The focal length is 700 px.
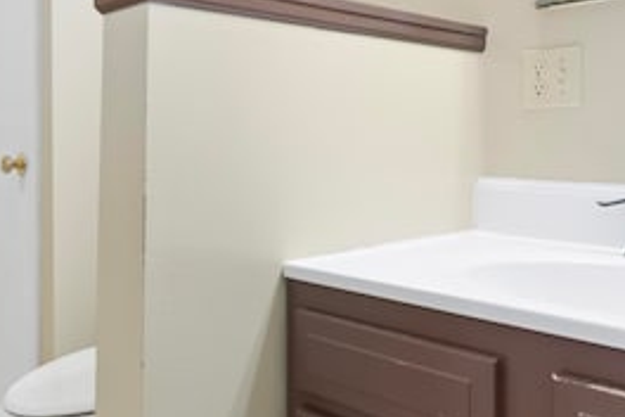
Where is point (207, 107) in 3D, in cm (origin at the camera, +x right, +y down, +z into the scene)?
(-16, -15, 104)

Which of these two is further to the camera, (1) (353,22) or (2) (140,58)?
(1) (353,22)

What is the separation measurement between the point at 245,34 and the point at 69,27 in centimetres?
108

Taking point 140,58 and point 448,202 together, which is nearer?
point 140,58

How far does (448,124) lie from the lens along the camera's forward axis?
146 cm

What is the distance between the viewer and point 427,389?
38.7 inches

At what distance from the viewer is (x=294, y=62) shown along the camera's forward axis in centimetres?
115

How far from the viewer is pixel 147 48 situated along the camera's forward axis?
37.7 inches

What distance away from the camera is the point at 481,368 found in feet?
3.02

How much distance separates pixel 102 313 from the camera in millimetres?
1091

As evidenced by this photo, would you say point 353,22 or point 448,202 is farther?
point 448,202

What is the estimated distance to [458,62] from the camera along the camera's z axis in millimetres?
1472

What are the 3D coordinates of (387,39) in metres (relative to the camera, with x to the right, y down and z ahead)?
(0.14, -0.32, 1.31)

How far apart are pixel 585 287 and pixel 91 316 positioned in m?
1.42

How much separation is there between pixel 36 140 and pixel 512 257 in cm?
140

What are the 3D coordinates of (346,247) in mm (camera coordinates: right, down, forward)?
(57, 66, 1262)

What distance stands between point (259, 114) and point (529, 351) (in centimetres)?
52

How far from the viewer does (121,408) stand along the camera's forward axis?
106 cm

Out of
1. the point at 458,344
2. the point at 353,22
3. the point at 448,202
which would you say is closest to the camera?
the point at 458,344

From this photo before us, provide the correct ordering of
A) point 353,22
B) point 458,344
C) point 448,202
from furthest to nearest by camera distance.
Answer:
point 448,202 → point 353,22 → point 458,344

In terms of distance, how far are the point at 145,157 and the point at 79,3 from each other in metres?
1.19

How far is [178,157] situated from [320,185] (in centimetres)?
29

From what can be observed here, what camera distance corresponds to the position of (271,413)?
3.86 feet
